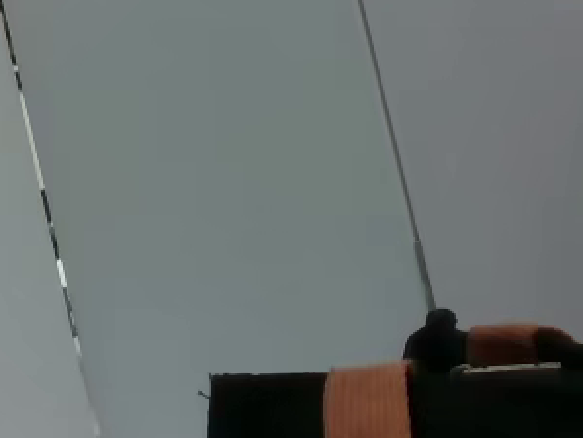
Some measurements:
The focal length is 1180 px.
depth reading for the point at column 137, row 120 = 869 mm
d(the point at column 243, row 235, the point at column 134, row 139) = 132 mm
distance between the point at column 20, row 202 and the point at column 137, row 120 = 163 mm
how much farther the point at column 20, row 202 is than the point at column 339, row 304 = 222 mm
